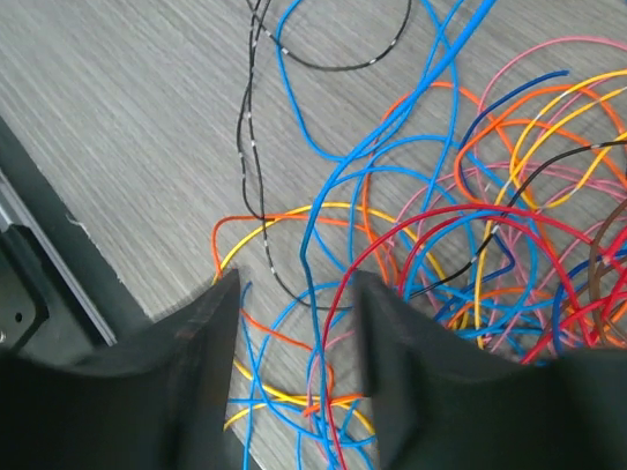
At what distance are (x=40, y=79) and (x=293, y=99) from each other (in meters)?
0.190

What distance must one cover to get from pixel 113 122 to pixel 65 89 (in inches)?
1.99

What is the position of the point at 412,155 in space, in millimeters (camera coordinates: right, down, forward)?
(46, -37, 212)

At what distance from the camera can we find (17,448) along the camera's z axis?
3.6 centimetres

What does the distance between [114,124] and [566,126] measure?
246 mm

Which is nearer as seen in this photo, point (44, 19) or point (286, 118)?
point (286, 118)

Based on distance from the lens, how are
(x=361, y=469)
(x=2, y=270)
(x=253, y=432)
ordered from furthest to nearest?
(x=2, y=270) → (x=253, y=432) → (x=361, y=469)

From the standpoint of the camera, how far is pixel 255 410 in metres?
0.230

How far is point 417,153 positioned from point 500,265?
2.46 inches

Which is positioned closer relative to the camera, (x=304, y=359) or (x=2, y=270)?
(x=304, y=359)

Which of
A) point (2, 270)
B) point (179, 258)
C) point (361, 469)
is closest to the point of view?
point (361, 469)

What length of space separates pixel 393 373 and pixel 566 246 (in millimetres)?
142

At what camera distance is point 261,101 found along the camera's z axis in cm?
24.2

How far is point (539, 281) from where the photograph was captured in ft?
0.613

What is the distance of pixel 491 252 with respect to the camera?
0.195 meters

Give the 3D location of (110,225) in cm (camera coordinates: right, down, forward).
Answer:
(-12.3, -0.6, 27.1)

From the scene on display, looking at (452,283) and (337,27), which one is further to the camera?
(337,27)

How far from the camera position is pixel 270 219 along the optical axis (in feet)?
0.769

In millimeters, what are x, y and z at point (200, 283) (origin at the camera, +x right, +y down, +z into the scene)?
(-62, 26, 247)

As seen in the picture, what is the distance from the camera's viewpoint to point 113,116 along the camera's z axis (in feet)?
0.905

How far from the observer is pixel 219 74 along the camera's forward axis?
252 mm

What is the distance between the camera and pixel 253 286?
0.773 ft

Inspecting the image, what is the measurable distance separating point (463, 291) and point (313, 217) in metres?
0.075
